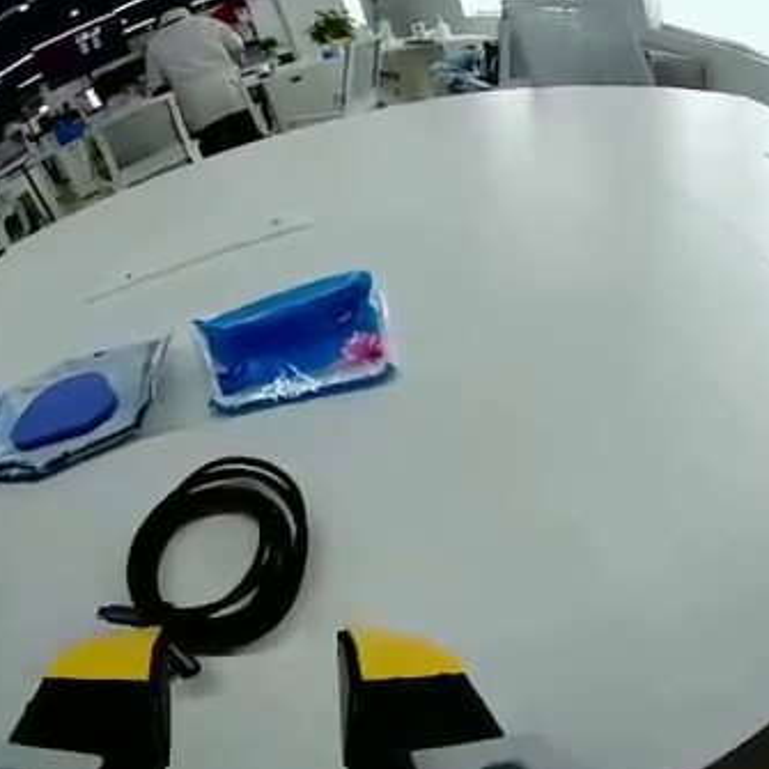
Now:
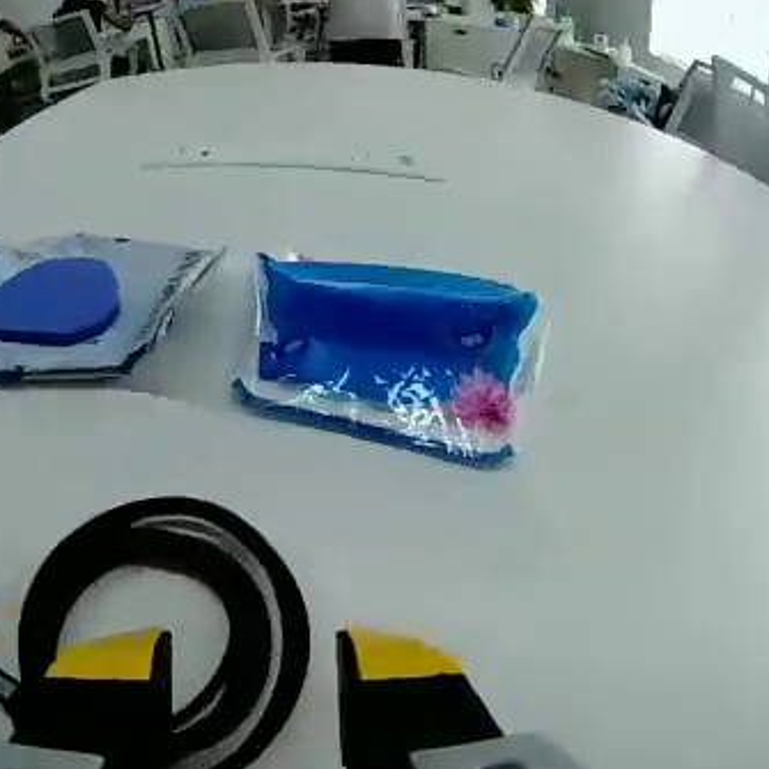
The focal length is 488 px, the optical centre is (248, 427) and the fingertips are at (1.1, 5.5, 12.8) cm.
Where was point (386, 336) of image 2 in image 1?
[292, 337]
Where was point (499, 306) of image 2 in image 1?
[349, 288]
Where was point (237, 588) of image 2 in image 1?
[262, 507]
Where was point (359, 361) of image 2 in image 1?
[281, 360]
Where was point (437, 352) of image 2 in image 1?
[326, 333]
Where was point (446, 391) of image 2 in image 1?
[339, 352]
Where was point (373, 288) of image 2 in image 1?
[273, 311]
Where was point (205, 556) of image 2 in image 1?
[235, 495]
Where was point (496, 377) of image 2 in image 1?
[370, 331]
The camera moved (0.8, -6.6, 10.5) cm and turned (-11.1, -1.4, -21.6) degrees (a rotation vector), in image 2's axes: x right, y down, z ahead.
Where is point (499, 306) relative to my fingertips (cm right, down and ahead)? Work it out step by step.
Match in image 1: (349, 288)
Lens distortion: too large to triangulate
Depth by eye ≈ 19.0 cm
Right of the camera ≈ 11.0 cm
Down from the camera ≈ -5.3 cm
Offset = (right, down, depth) − fingertips = (11.0, -5.3, 19.0) − (1.1, 5.5, 12.8) = (9.9, -10.8, 6.2) cm
Is that point where the fingertips would close? no
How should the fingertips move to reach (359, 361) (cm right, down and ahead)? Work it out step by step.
Match in image 1: (281, 360)
Lens distortion: small
Corrected for the turn = (281, 360) rotated by (11.1, 1.4, 21.6) degrees = (336, 282)
Parallax in y = 282 − 361 = -79 px
Pixels from centre = 282 − 427 = -145 px
Depth = (focal length × move down − pixels from centre × move ahead) / parallax = (488 × (-6.6) − (-145) × 10.5) / (-79) = (-3220.8 − (-1522.5)) / (-79) = -1698.3 / (-79) = 21.5 cm
Right of the camera = (x − centre x) × depth / focal length = (359 − 248) × 21.5 / 488 = 4.9 cm
Down from the camera = (y − centre y) × depth / focal length = (361 − 427) × 21.5 / 488 = -2.9 cm
Offset = (right, down, depth) − fingertips = (4.9, -2.9, 21.5) − (1.1, 5.5, 12.8) = (3.8, -8.4, 8.7) cm
Is that point where the fingertips would close? no
